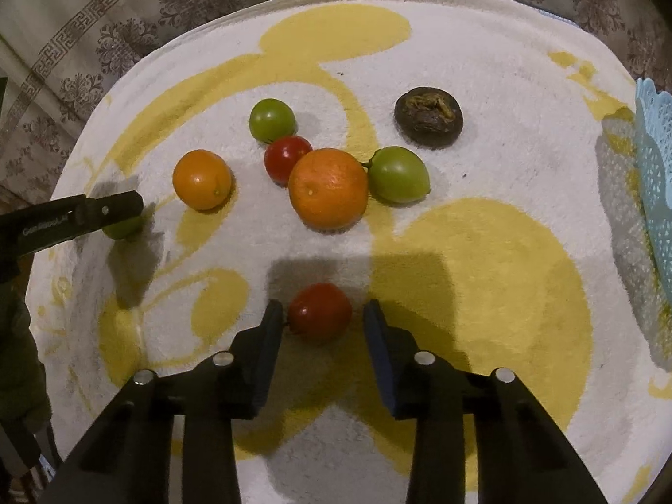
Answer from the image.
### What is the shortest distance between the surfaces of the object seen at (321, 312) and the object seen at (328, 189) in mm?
26

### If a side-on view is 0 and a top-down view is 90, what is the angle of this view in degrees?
72

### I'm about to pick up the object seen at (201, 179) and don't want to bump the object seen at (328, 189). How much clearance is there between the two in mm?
48

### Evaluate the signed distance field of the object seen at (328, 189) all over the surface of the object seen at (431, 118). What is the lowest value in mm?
39

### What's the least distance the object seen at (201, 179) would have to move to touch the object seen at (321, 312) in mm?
77

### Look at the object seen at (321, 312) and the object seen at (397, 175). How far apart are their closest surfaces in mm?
48

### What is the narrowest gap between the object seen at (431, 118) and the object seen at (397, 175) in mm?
19

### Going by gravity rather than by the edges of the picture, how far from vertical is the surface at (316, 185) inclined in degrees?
68

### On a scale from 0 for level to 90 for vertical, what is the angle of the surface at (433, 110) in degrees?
25

